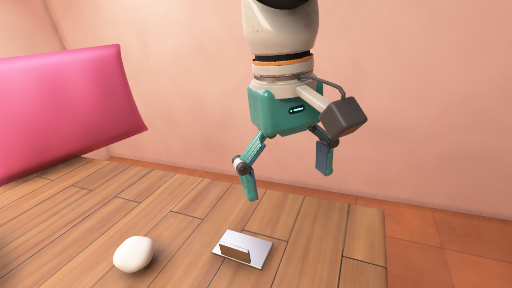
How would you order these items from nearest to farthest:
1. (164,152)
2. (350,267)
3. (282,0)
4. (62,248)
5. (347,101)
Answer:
(347,101) < (282,0) < (350,267) < (62,248) < (164,152)

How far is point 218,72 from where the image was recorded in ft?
5.136

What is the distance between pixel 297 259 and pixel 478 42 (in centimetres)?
122.9

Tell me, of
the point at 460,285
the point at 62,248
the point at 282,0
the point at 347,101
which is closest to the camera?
the point at 347,101

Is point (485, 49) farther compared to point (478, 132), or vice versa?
point (478, 132)

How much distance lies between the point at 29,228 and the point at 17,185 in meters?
0.279

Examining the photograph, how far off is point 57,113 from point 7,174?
0.228 m

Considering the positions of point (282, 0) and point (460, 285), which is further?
point (460, 285)

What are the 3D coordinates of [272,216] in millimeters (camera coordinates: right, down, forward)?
(33, 145, 478)

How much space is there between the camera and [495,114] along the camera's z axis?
3.571 ft

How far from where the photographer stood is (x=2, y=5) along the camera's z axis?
1.688 metres

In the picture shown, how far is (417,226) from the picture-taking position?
4.241 ft

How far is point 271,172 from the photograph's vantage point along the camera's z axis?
1.765 m

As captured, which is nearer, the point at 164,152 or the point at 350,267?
the point at 350,267

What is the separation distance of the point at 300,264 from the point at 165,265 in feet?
0.738

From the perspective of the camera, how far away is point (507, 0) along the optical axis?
3.012 feet

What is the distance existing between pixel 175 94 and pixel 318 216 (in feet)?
5.259

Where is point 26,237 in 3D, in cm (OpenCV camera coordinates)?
(-48.2, 19.6, 50.2)

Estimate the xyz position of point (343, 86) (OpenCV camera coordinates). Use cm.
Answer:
(47.4, -31.2, 129.6)

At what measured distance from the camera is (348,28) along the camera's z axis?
116.6 centimetres

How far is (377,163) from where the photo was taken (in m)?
1.412

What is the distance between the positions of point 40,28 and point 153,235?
2.344 metres

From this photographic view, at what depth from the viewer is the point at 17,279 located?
410 mm
